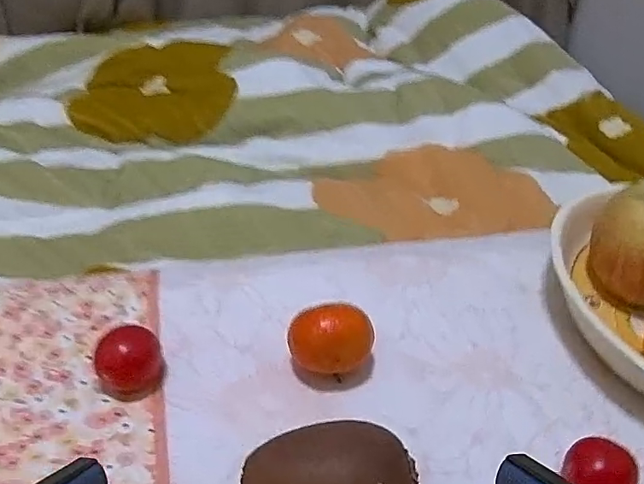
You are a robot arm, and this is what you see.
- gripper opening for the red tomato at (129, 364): 1.3 in
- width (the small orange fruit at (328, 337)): 1.5 in
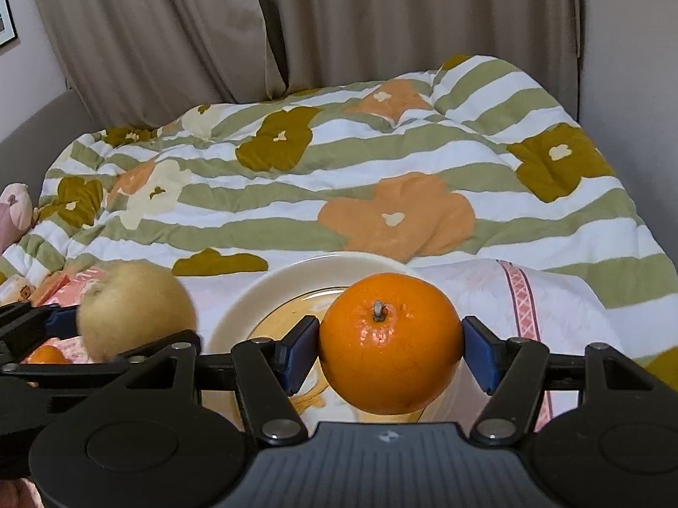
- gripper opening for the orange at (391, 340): 2.0 in
